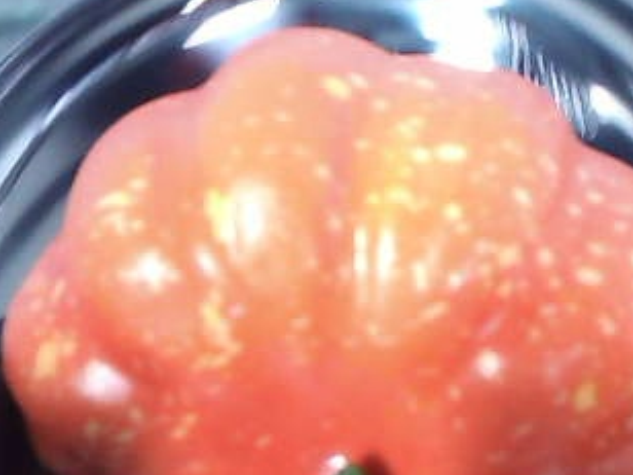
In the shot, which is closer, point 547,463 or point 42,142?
point 547,463

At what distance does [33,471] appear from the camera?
4.85 inches

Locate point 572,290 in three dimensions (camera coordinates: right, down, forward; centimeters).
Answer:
(2.5, 0.5, 9.2)

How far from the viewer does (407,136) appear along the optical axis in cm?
9.5

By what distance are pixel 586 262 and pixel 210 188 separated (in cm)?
3.9

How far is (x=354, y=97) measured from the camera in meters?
0.099

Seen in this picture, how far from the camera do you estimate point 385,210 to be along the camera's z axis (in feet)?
0.294

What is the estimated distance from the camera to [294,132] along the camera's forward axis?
0.310 feet

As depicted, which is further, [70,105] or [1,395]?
[70,105]

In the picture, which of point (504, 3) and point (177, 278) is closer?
point (177, 278)

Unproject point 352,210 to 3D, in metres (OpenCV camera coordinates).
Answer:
(0.004, -0.003, 0.091)

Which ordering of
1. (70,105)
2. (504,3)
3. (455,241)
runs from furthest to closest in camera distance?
(70,105) → (504,3) → (455,241)

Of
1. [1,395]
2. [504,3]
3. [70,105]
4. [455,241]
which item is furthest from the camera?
[70,105]

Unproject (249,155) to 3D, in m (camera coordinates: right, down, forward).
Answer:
(-0.007, -0.008, 0.093)

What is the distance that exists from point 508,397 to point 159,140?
4.5 centimetres

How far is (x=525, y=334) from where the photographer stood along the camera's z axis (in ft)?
0.295

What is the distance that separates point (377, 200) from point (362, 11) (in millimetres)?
195

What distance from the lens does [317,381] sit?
90 millimetres

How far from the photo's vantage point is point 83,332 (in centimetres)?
9.9

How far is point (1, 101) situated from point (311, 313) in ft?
0.718

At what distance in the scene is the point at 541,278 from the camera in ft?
0.300

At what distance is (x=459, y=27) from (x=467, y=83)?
0.174 meters

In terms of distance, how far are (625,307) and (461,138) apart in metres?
0.024
